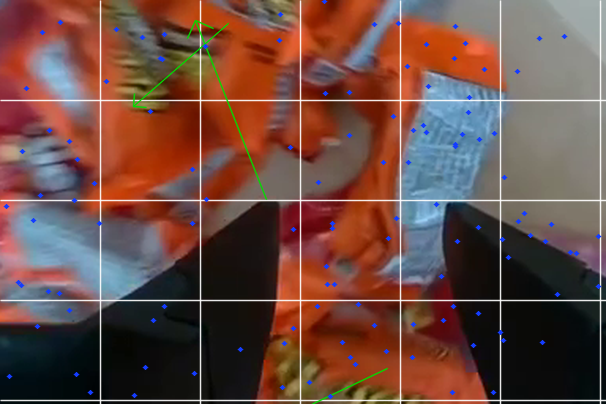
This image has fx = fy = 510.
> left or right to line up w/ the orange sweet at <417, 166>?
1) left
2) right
2
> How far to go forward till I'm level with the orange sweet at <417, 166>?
2.1cm.
